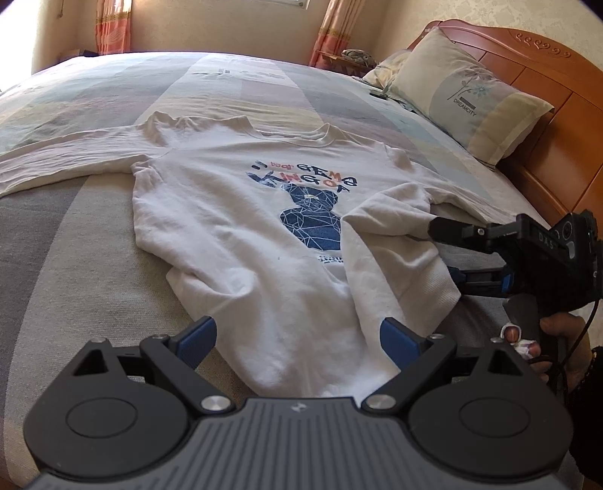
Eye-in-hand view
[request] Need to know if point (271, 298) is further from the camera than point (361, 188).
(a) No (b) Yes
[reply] (a)
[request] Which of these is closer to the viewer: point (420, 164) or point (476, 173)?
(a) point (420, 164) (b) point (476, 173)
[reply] (a)
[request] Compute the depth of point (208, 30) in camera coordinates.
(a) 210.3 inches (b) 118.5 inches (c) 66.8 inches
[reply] (c)
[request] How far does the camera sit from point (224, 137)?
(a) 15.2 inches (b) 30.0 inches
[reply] (a)
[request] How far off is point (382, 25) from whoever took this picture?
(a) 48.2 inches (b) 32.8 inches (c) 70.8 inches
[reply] (c)
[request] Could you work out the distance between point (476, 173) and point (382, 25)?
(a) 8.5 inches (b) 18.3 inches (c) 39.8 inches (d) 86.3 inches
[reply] (d)
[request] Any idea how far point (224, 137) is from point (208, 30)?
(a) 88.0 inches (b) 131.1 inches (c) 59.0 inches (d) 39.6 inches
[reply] (a)
